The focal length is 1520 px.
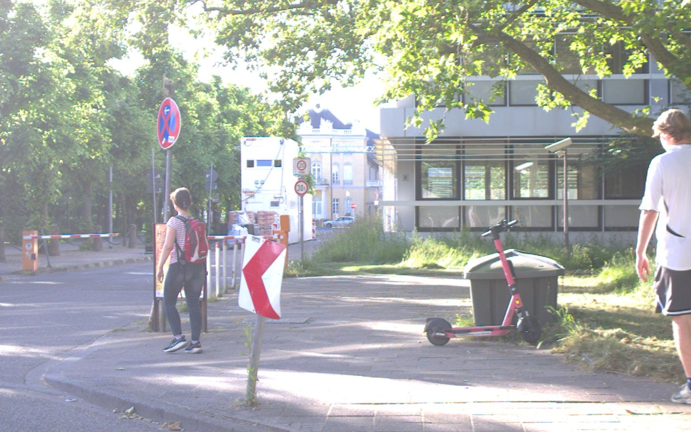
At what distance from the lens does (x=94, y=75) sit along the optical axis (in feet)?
177

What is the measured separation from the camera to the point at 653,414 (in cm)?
972

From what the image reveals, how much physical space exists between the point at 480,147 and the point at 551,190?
97.9 inches

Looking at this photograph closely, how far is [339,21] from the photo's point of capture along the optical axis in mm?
31482

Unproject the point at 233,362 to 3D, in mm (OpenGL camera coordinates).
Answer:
(-1050, -1362, -14162)

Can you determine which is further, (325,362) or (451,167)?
(451,167)

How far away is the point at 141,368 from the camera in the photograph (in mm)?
13788

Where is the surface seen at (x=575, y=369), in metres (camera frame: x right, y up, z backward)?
(1.94, -1.29, -12.85)

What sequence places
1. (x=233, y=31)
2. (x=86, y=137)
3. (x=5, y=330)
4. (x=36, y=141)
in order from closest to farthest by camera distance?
(x=5, y=330), (x=233, y=31), (x=36, y=141), (x=86, y=137)

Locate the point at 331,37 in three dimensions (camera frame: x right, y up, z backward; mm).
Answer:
(-297, 3772, -32229)

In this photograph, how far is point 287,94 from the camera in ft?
116

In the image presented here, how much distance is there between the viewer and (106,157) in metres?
59.1

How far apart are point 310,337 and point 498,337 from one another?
2.72 metres

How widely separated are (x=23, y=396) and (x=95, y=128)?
42.4 meters

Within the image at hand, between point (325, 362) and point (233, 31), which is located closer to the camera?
point (325, 362)

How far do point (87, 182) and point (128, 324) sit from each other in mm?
40983

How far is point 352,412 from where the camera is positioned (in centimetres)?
1011

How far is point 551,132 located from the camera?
4469cm

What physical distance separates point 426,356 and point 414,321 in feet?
17.4

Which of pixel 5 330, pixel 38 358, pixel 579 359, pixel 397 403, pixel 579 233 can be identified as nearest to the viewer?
pixel 397 403

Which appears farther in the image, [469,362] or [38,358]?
[38,358]

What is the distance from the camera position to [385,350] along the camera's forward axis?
15.1 metres

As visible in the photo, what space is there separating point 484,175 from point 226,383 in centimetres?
3443
